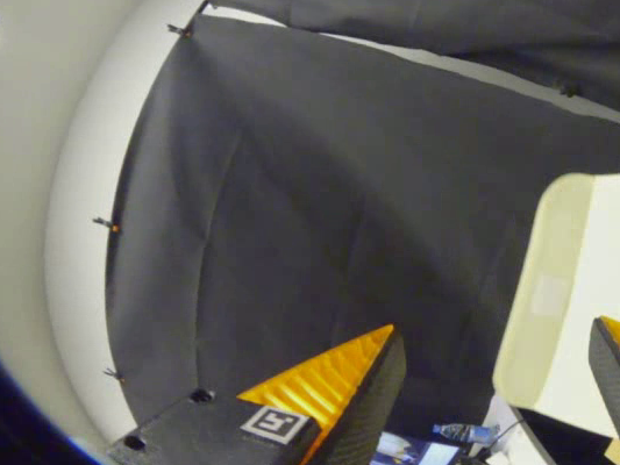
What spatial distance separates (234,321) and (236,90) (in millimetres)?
682

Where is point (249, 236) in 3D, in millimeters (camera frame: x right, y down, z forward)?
(-155, 16, 936)

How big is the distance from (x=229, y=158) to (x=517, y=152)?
723 mm

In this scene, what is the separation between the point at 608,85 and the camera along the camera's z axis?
57.0cm

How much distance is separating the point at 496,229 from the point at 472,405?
562mm

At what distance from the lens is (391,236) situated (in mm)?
856

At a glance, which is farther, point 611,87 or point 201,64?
point 201,64

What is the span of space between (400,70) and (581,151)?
50.1 cm

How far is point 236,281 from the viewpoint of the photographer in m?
0.94

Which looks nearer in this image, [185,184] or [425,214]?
[425,214]

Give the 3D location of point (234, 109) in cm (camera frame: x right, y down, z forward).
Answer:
(-23.2, -35.3, 96.7)

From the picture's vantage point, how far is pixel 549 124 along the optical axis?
2.241 feet

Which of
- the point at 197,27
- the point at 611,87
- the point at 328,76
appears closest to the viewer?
the point at 611,87

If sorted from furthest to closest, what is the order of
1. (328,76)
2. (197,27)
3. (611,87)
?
1. (197,27)
2. (328,76)
3. (611,87)

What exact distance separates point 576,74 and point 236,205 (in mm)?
901

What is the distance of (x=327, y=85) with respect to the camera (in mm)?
885

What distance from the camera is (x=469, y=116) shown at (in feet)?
2.52

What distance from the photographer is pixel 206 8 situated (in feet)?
3.41

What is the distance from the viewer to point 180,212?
3.224ft

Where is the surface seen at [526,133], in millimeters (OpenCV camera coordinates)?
(480, -257, 712)

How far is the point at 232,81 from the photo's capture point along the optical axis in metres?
0.98

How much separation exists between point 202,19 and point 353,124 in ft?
2.37

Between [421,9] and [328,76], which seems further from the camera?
[328,76]
